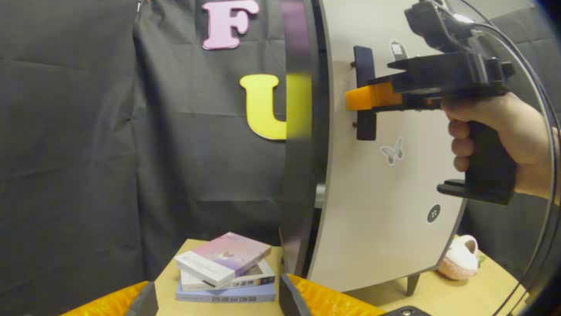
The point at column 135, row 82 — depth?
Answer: The camera is 0.942 m from the point at column 135, row 82.
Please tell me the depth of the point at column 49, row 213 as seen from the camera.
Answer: Looks like 0.538 m.
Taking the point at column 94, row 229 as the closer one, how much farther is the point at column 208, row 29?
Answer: Roughly 0.326 m.
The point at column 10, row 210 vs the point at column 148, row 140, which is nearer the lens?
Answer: The point at column 10, row 210 sits closer.
